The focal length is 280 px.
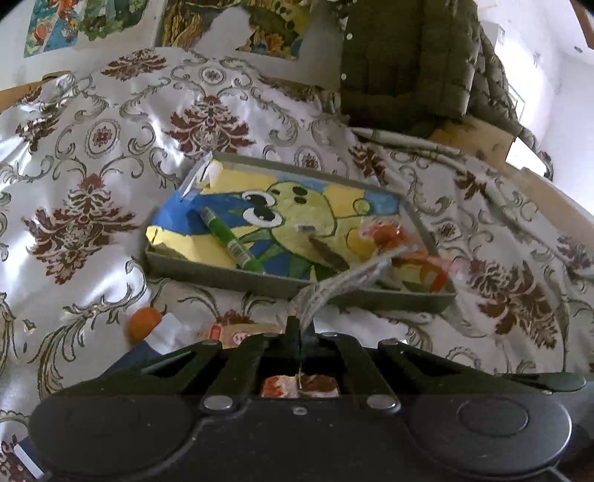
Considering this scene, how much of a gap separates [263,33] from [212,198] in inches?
31.55

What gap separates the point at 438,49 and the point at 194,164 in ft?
2.14

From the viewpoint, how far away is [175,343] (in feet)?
0.62

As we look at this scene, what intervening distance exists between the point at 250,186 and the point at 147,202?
16.1 centimetres

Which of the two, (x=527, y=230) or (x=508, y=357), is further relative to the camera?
(x=527, y=230)

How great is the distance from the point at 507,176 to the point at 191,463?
0.65 m

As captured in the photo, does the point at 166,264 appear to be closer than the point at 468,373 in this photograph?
No

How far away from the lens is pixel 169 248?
0.25 meters

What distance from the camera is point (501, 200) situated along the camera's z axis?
0.42 metres

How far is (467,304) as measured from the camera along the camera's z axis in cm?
31.6

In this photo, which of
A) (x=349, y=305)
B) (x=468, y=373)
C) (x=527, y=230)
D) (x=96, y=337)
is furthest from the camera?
(x=527, y=230)

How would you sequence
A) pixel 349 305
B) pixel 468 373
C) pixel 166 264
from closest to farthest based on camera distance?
pixel 468 373 < pixel 166 264 < pixel 349 305

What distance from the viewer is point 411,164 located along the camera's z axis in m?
0.58

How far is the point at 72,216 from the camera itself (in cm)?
26.9

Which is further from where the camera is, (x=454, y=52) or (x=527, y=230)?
(x=454, y=52)

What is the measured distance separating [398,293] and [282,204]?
217 mm

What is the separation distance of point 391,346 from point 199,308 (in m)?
0.20

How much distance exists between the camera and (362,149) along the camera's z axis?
62.9 centimetres

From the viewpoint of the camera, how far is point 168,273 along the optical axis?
0.25m

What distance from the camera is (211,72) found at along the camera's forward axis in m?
0.50

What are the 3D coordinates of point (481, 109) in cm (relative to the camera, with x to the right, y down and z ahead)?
(50.5, -40.9, 57.1)

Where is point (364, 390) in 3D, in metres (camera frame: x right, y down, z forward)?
(0.016, 0.035, 0.064)

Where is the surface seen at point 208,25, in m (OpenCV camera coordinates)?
(-0.314, -0.782, 0.659)
